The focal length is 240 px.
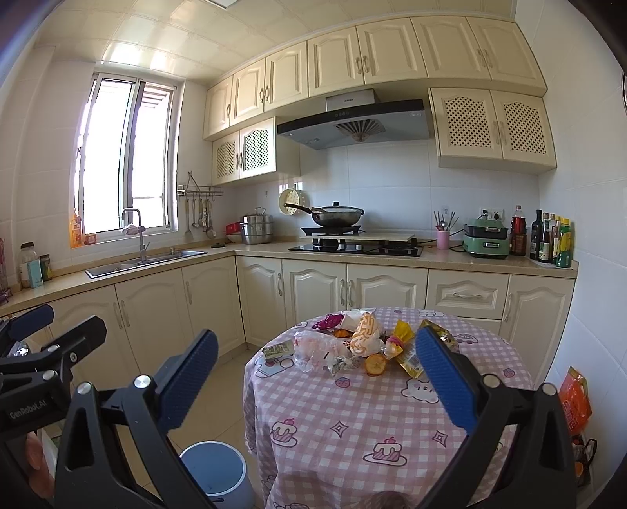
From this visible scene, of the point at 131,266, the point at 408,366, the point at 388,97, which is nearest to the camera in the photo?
the point at 408,366

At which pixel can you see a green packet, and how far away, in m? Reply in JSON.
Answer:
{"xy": [277, 349], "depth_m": 0.469}

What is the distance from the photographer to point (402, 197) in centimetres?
151.5

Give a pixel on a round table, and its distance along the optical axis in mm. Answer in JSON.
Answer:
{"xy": [372, 423], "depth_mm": 280}

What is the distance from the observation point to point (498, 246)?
90.5cm

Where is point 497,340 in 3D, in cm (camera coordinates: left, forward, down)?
(-42.7, 42.7, 18.2)

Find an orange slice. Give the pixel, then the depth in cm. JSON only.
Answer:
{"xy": [375, 365], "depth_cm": 39.9}

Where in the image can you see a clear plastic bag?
(314, 351)

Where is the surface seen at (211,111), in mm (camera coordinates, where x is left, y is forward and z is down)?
(929, 1704, -1355)

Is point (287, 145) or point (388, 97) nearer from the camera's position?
point (388, 97)

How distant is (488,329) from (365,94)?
4.648 feet

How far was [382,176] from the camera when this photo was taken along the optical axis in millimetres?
1558

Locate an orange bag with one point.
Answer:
(574, 399)

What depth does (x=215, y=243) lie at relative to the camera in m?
2.005

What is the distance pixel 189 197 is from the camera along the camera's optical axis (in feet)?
5.825

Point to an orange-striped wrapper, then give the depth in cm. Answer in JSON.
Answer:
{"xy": [366, 339], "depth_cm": 43.1}

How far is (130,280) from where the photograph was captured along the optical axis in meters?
0.929

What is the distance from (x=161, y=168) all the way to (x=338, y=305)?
1808 mm

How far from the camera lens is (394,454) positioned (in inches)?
8.57

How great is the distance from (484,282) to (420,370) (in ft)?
2.547

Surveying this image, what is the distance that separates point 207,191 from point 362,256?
1.534 m

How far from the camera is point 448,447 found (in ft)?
0.674

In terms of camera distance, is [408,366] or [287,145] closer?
[408,366]
